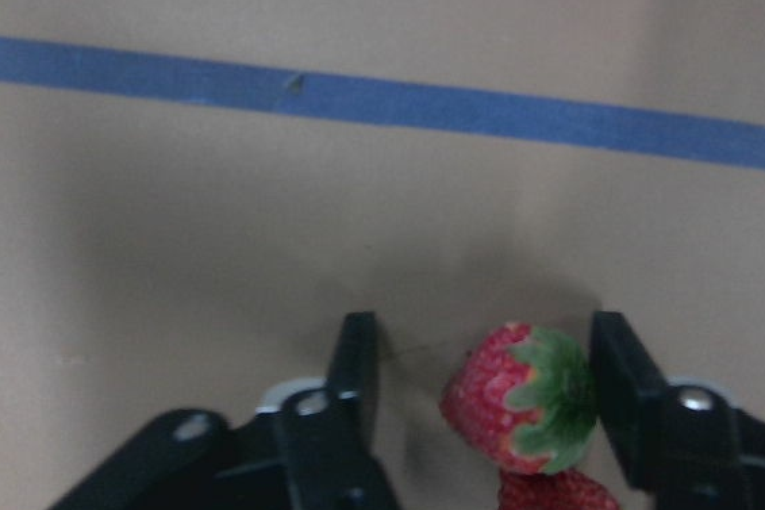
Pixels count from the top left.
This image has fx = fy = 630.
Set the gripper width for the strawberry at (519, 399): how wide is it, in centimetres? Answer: approximately 2.9 centimetres
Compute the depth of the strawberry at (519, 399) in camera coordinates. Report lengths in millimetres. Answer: approximately 127 millimetres
